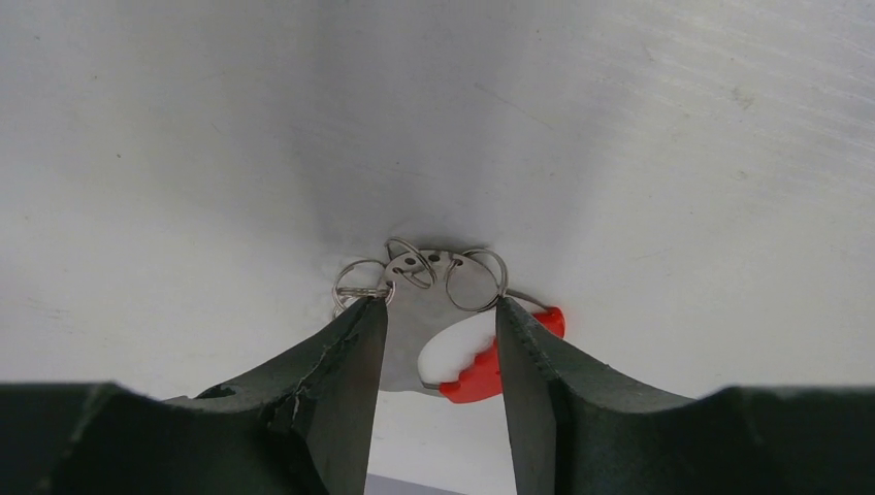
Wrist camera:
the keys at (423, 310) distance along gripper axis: 2.3 centimeters
